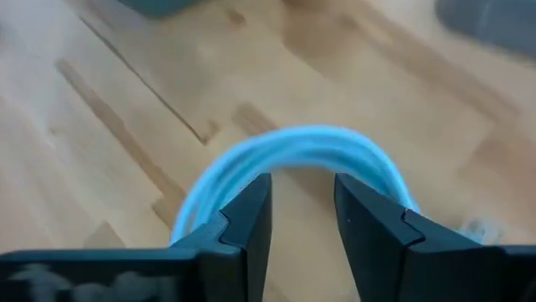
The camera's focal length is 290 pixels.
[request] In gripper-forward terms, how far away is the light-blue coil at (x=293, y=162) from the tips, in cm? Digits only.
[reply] 7.3
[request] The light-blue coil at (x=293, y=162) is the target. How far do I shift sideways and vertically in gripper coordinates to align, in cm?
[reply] left 0.4, down 2.4
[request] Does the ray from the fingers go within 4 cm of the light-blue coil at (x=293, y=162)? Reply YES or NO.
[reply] YES.
